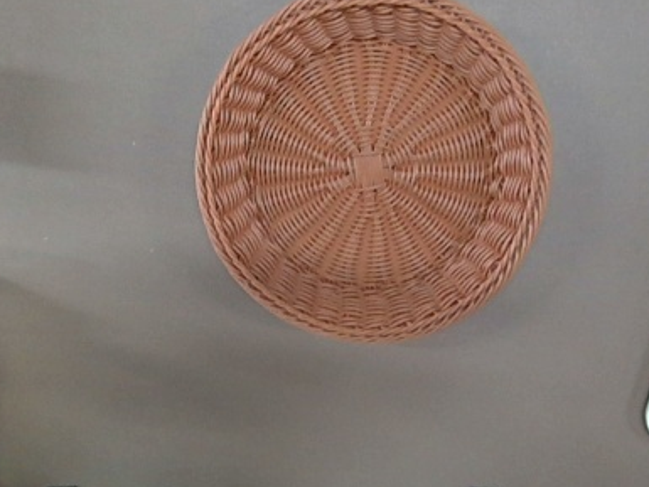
I'd like to know how much farther the spot at pixel x=51, y=481 is than the basket located at x=375, y=160 from where the camera is.

3.5 inches, approximately.

Find the distance between the spot at pixel x=366, y=125 and the camera.

I'd estimate 22.9 inches.

Report the depth value at the spot at pixel x=513, y=359.

I'd say 24.4 inches.

Between the basket located at x=375, y=160 and the spot at pixel x=32, y=401, what's the distance?

Close to 16.7 inches.

At what distance from the camera does the spot at pixel x=32, y=401 appear?

About 26.0 inches.

How far into the scene is the spot at pixel x=42, y=223, counting from the camera?

Looks like 24.8 inches.

